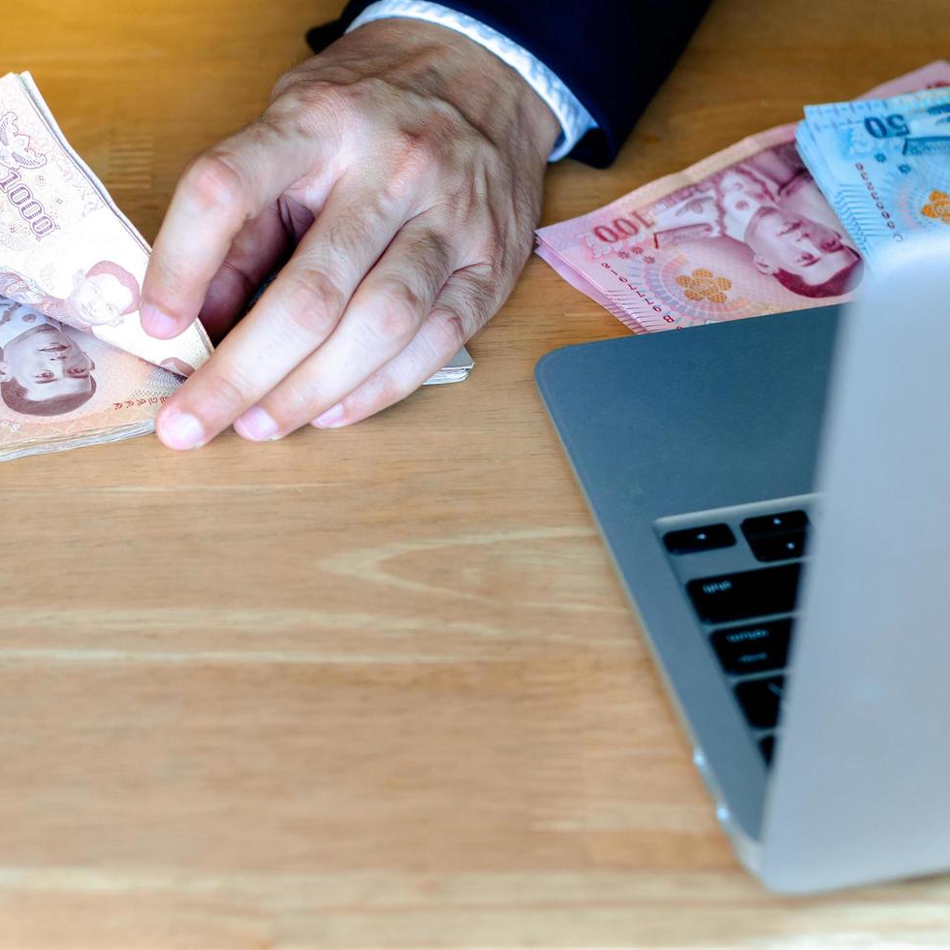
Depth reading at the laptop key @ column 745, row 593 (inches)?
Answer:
Somewhere near 18 inches.
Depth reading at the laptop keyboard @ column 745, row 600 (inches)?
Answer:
Somewhere near 18 inches.
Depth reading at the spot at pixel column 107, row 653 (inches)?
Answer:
Somewhere near 18 inches.
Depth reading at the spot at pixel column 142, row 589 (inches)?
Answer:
Somewhere near 19 inches.
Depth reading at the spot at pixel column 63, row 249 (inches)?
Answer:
Somewhere near 21 inches.
